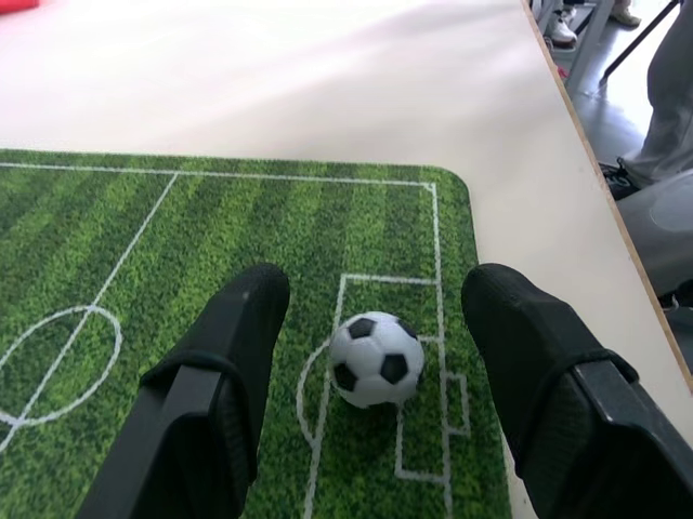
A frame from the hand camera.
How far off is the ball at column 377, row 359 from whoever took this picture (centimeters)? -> approx. 9.5 cm
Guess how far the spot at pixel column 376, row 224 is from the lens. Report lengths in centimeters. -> approx. 14.9 cm
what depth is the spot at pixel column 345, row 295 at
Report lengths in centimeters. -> approx. 12.9 cm
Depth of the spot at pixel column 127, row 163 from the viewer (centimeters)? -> approx. 18.2 cm
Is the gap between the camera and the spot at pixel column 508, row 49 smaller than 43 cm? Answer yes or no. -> yes
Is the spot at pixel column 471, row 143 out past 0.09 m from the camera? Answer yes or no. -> yes
